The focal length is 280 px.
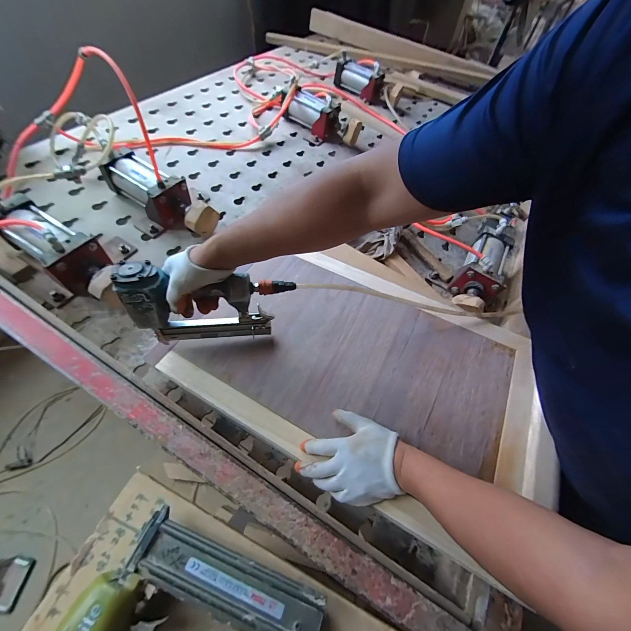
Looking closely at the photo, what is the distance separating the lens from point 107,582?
0.327 m

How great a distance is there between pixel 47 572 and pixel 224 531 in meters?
1.035

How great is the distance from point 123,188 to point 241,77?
0.829 meters

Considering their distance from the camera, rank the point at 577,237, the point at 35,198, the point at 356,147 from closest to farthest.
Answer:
the point at 577,237
the point at 35,198
the point at 356,147

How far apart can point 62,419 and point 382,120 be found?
6.144 ft

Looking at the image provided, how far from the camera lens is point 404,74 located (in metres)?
1.449

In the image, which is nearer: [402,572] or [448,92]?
[402,572]

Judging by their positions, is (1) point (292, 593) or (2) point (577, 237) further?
(1) point (292, 593)

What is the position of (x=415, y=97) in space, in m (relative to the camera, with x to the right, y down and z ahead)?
(0.490, -1.074, 1.383)

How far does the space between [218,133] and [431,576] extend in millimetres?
1331

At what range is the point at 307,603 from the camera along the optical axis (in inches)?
13.30

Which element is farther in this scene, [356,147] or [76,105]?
[356,147]

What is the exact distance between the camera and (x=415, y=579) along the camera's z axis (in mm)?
395

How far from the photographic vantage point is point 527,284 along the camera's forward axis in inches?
12.80

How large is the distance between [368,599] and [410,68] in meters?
2.013

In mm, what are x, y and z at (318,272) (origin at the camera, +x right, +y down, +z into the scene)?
(7, -99, 655)

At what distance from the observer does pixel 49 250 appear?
0.574m

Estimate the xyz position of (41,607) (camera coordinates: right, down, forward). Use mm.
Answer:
(-342, 366, 352)

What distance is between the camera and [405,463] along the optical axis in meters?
0.385

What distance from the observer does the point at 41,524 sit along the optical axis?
97.2 cm

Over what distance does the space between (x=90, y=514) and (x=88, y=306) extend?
83.5 cm

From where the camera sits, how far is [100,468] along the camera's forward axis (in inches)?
41.82

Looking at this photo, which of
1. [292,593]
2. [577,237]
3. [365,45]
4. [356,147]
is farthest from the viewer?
[365,45]
